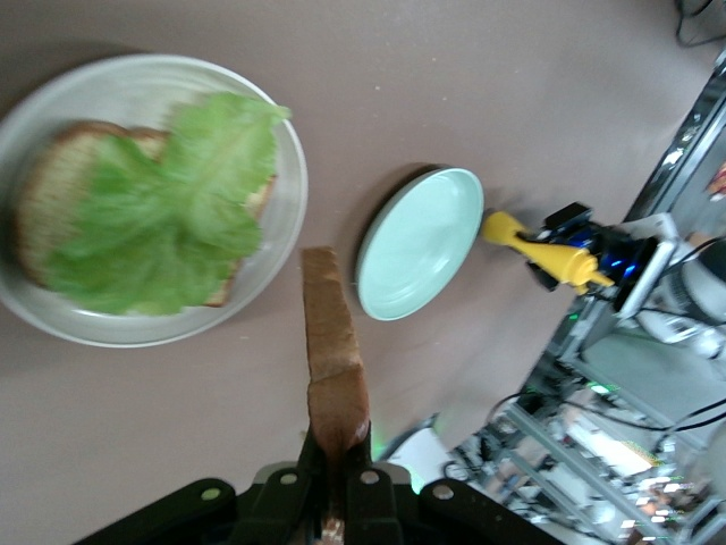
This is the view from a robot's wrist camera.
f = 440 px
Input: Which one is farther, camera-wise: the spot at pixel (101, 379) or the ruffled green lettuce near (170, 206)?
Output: the spot at pixel (101, 379)
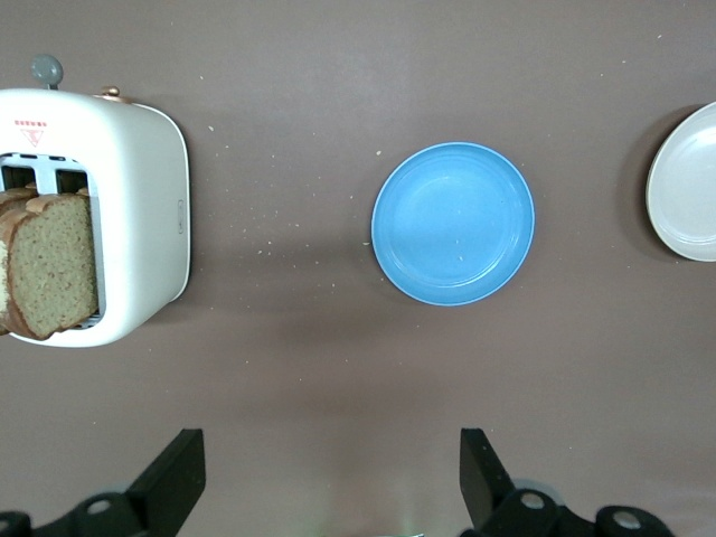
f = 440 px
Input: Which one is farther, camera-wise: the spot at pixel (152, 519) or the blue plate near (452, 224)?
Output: the blue plate near (452, 224)
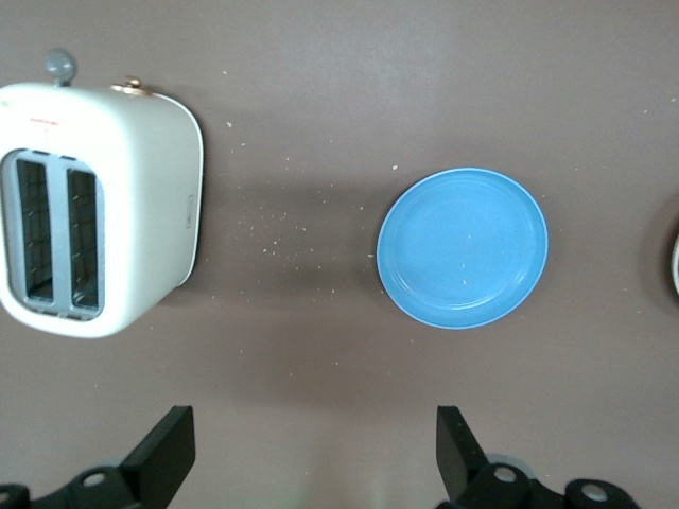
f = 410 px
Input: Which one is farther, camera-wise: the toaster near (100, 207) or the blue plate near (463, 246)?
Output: the blue plate
